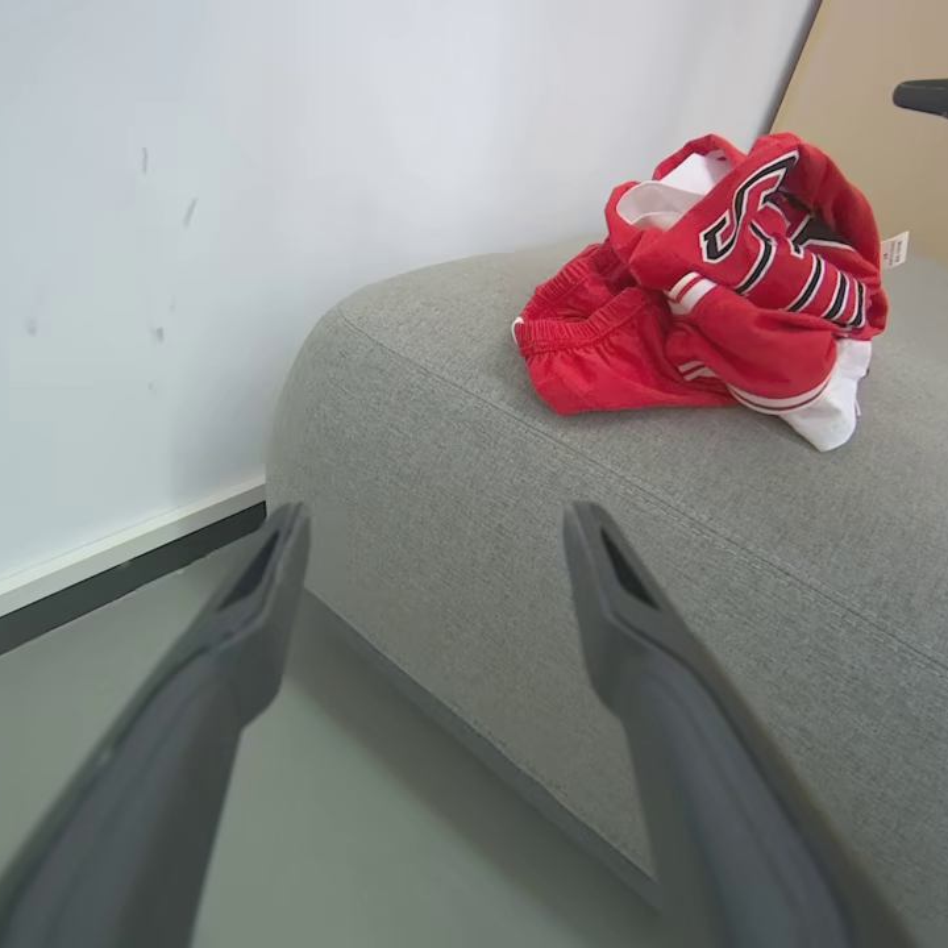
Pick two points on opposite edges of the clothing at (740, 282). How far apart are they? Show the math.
Real size ≈ 18.2 cm
Edges: (573, 259), (886, 303)
Size in the image = √((886 - 573)² + (303 - 259)²) = 316 px
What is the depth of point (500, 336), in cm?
41.1
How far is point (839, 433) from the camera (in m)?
0.35
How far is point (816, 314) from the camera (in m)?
0.34
